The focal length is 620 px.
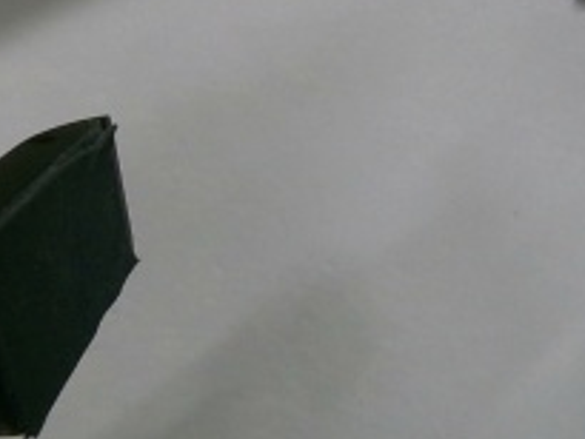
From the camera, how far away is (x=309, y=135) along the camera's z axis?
0.168 m

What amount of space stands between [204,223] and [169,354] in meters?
0.033

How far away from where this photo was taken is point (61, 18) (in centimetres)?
18.9

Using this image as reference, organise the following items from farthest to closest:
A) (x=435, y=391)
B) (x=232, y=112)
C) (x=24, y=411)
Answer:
1. (x=232, y=112)
2. (x=435, y=391)
3. (x=24, y=411)

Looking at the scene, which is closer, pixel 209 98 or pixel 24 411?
pixel 24 411

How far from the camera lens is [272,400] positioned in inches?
5.39

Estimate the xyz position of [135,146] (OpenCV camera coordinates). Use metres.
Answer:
(-0.041, -0.019, 0.168)

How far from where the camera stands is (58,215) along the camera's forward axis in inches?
3.25

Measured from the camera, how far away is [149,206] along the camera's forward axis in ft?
0.524

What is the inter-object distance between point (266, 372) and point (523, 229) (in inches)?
2.86

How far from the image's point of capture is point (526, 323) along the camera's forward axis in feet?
0.467

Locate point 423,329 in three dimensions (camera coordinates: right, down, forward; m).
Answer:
(0.031, 0.026, 0.143)

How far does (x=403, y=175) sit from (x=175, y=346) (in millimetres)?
71

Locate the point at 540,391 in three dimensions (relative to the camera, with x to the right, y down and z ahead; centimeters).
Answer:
(5.6, 3.9, 13.5)

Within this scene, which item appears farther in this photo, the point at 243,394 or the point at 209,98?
the point at 209,98

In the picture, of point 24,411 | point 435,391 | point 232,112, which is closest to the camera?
point 24,411

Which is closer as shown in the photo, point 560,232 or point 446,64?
point 560,232

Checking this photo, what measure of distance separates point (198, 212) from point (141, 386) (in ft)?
0.144

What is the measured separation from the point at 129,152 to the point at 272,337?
6.4 cm

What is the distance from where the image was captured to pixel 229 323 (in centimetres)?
14.5

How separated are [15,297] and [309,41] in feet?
0.425

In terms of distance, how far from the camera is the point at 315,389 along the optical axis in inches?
5.43

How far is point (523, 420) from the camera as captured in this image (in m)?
0.133
